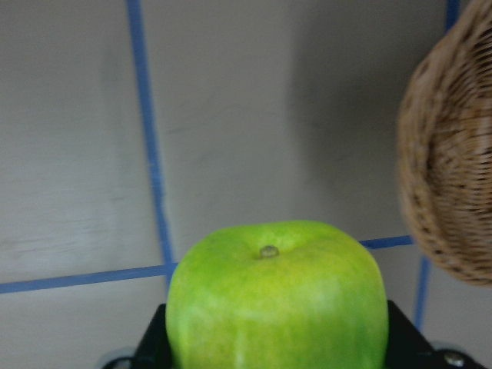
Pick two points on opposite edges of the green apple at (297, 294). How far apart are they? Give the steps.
Real span ≈ 8.5 cm
Opposite edges: (168, 294), (384, 294)
Span in pixels = 384 - 168 = 216 px
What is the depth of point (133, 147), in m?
0.276
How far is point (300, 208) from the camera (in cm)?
30.7
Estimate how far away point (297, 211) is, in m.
0.307
